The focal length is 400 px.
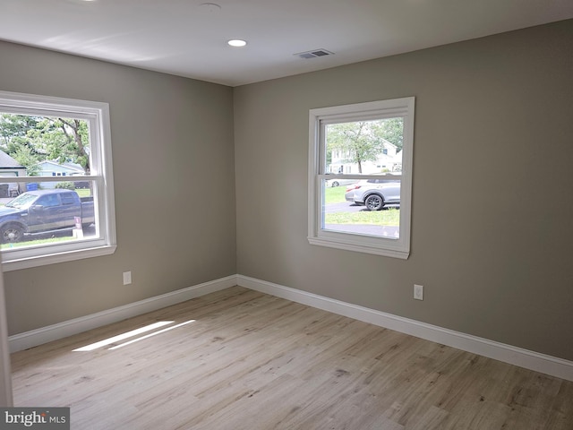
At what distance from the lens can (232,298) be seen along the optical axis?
4508mm

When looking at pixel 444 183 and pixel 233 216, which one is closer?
pixel 444 183

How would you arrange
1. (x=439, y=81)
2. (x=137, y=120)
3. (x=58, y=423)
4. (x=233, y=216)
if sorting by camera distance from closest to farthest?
(x=58, y=423), (x=439, y=81), (x=137, y=120), (x=233, y=216)

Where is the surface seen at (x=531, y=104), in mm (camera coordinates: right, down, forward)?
(1716, -775, 2793)

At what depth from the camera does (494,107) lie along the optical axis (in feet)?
9.69

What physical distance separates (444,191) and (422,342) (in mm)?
1293

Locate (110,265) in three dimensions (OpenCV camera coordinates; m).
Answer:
(-1.67, 0.48, 3.78)

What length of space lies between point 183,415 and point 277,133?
2.94m

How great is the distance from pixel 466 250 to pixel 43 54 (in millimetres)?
3729

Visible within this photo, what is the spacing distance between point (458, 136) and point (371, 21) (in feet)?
3.78

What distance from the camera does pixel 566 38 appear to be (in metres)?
2.63

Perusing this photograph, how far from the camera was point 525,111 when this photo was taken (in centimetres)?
282

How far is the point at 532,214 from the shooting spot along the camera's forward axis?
2.84m

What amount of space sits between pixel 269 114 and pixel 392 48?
1.61m

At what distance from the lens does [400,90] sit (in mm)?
3416

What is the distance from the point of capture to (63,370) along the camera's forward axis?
2.93 meters

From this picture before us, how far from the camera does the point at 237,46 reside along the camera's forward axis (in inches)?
123

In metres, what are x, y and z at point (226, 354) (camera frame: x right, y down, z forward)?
(-0.48, 1.12, 3.20)

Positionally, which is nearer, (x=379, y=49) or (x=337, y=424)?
(x=337, y=424)

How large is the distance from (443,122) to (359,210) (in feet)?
3.68

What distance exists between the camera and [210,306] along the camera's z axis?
4.25 meters

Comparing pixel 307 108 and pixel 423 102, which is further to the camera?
pixel 307 108

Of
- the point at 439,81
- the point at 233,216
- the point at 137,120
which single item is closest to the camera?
the point at 439,81
